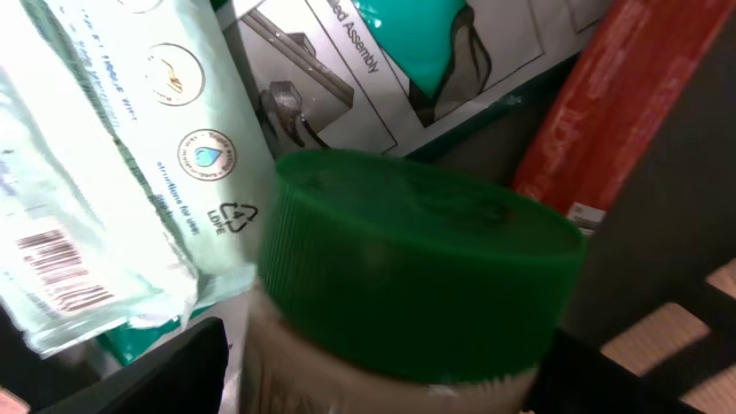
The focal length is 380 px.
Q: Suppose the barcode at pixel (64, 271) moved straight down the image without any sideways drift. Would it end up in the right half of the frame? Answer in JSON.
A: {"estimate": "no"}
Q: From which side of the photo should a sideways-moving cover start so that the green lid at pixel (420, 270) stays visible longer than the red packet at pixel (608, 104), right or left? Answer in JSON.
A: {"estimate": "right"}
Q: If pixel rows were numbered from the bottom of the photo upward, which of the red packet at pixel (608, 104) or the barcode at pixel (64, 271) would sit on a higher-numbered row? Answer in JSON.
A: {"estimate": "the red packet"}
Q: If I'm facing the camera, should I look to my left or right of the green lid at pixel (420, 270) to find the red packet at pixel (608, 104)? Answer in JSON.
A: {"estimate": "left"}
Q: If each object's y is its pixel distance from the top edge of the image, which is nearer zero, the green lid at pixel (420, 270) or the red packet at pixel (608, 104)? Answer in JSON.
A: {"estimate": "the red packet"}
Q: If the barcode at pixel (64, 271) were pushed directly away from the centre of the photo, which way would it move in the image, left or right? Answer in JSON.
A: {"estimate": "left"}
